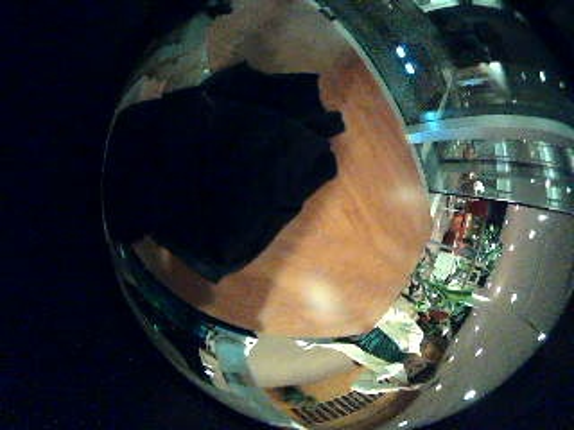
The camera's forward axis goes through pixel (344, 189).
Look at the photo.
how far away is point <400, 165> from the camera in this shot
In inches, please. 14 in.
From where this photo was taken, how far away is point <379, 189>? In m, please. 0.31 m.
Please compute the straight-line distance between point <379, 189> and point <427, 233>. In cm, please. 46 cm.
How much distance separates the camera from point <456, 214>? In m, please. 4.03 m.
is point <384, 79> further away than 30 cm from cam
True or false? True.
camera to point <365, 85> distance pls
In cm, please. 26 cm.
